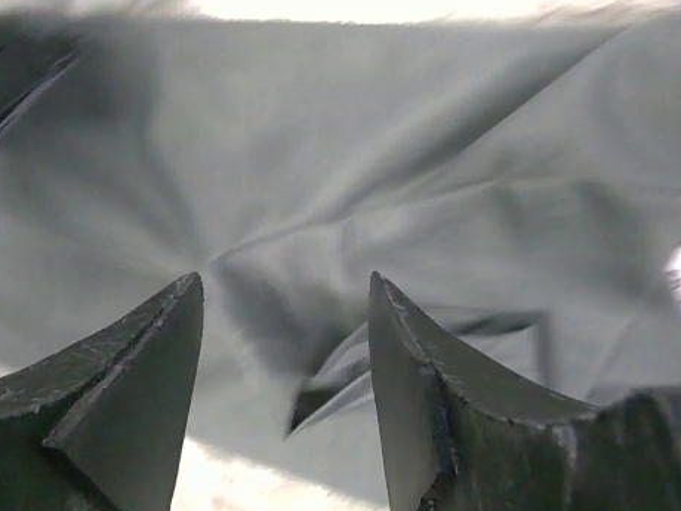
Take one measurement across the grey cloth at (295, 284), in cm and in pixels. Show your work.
True size ≈ 20.3 cm
Endpoints: (288, 24), (301, 473)
Apparent size = √((301 − 288)² + (473 − 24)²) = 449 px
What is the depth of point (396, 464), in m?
0.104
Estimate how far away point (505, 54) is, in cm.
20.9
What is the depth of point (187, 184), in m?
0.268
